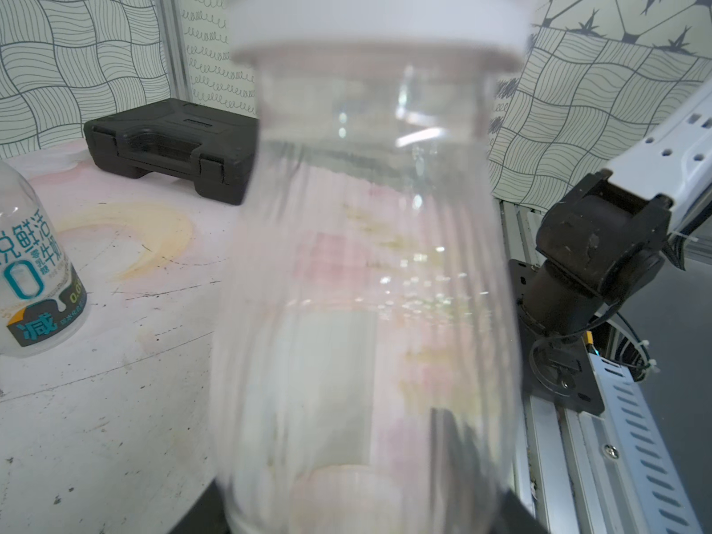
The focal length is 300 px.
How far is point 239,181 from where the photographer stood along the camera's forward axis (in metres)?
0.410

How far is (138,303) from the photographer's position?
28.6cm

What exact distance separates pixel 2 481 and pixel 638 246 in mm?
450

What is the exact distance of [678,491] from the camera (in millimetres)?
239

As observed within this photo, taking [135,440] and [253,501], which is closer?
[253,501]

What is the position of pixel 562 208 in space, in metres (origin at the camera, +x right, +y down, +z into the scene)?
(0.180, -0.048, 0.260)

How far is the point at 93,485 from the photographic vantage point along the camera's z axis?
18.6cm

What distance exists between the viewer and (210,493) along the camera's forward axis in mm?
64

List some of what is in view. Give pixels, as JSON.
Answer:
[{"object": "taller clear bottle", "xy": [363, 287]}]

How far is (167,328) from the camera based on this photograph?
0.272 meters

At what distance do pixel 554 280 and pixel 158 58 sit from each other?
821 millimetres

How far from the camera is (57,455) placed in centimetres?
19.3

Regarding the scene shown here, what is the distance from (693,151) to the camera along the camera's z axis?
0.221 metres

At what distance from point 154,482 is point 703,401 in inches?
19.34

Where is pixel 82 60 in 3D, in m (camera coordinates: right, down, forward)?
(-0.470, -0.333, 0.504)

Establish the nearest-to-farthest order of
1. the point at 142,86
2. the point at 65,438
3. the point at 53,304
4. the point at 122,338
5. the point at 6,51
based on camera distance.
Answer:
1. the point at 65,438
2. the point at 53,304
3. the point at 122,338
4. the point at 6,51
5. the point at 142,86

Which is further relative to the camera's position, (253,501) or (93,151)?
(93,151)

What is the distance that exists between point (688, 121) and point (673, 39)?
12.68 inches
